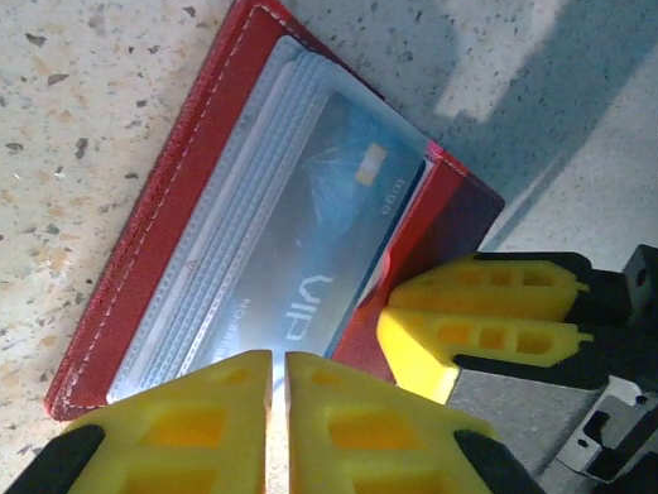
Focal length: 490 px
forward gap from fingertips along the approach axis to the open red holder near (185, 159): 1.3 inches
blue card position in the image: (335, 236)
